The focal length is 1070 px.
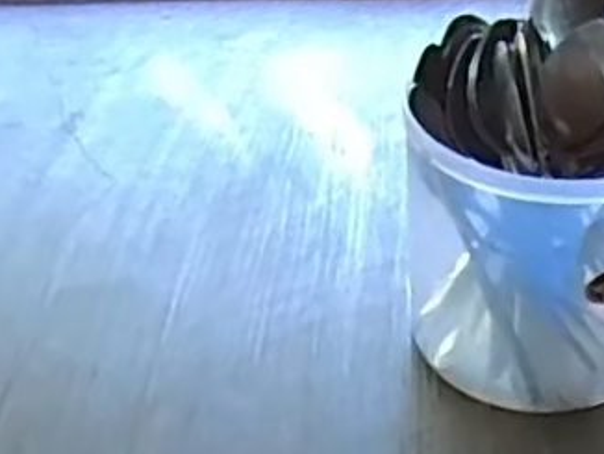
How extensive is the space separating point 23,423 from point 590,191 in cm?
29.5

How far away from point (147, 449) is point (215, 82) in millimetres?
351

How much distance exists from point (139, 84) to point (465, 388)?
39.0 cm

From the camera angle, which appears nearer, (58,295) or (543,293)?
(543,293)

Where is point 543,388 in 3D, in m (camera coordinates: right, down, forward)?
(0.115, 0.077, 0.498)

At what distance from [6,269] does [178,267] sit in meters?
0.098

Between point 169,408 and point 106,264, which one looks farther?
point 106,264

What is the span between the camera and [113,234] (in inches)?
25.85

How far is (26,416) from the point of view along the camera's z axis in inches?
21.28

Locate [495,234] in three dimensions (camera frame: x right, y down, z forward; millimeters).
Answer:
(93, 3, 511)

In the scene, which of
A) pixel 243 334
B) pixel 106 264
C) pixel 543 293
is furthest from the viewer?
pixel 106 264

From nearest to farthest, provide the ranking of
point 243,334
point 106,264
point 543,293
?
point 543,293, point 243,334, point 106,264

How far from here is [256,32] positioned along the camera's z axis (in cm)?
85.8

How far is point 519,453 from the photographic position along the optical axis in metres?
0.488

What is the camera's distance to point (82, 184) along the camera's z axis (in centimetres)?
70.1

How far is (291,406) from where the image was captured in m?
0.527

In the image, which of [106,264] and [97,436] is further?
[106,264]

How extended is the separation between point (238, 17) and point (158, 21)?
6.2 cm

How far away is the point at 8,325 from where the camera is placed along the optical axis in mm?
600

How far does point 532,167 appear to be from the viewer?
0.492 metres

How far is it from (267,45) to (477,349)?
393 mm

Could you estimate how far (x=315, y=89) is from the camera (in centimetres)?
78.0

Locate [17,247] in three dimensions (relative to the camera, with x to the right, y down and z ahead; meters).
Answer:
(-0.163, 0.013, 0.655)
